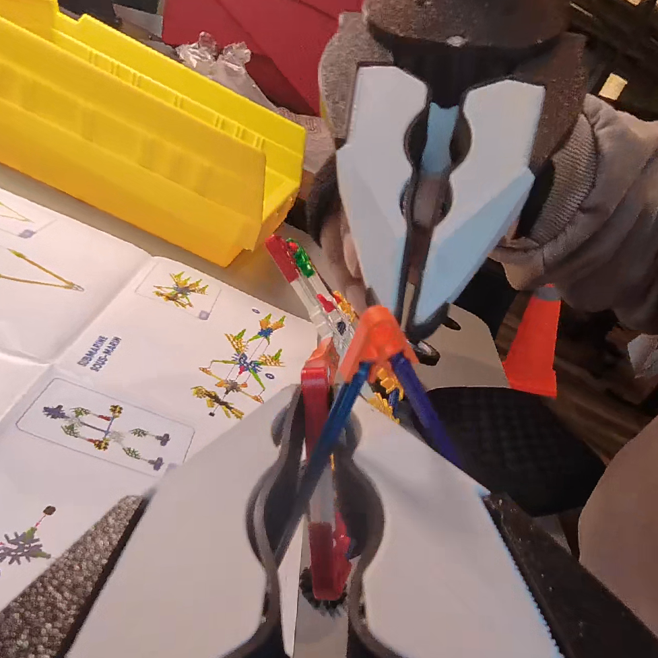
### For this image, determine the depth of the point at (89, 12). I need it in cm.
I'd estimate 98.5 cm.

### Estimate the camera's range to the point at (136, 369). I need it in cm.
About 31.6 cm.

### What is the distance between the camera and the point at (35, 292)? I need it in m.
Close to 0.341 m.

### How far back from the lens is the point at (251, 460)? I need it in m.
Approximately 0.102 m.

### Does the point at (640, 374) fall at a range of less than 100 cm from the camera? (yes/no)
No.

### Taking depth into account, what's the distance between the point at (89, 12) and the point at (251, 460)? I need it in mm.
Roughly 1074 mm in a straight line.

